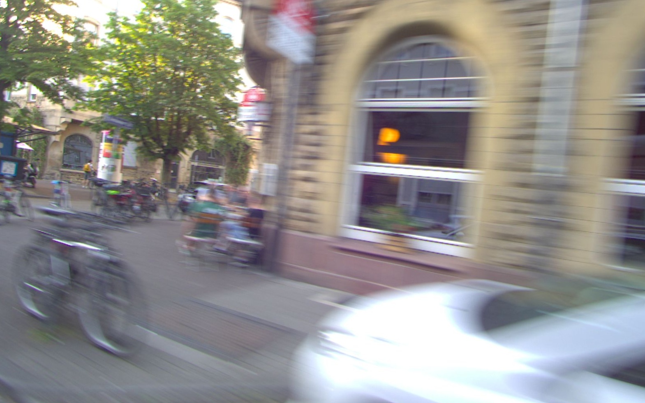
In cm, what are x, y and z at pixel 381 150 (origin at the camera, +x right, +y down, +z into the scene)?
(94, -79, 651)

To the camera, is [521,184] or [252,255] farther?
[252,255]

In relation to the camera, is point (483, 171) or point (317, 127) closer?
point (483, 171)

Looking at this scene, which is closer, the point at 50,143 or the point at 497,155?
the point at 497,155

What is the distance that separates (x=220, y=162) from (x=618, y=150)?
33.5 m

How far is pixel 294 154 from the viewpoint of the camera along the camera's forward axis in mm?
6401

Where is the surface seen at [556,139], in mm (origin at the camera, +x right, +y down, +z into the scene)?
(2604, -664, 4602)

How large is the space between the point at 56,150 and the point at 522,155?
102 ft

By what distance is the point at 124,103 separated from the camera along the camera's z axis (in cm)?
2215

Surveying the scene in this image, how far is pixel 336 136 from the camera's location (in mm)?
6045

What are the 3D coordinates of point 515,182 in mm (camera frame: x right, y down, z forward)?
(2282, -215, 4883)

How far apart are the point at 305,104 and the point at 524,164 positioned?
3.15 meters

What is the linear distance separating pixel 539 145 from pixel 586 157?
18.8 inches

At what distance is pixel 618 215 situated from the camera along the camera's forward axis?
5009 millimetres

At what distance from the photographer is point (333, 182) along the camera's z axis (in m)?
6.07

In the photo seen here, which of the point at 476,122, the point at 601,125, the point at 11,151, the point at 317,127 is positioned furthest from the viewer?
the point at 11,151

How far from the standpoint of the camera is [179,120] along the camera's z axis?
22107mm

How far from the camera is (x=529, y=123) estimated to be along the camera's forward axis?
4.85m

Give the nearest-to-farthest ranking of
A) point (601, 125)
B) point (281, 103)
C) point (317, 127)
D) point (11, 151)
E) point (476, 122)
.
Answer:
1. point (601, 125)
2. point (476, 122)
3. point (317, 127)
4. point (281, 103)
5. point (11, 151)

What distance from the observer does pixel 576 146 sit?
182 inches

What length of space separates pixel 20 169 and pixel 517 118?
2057cm

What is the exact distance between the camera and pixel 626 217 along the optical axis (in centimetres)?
497

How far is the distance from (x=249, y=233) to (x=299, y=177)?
1.19m
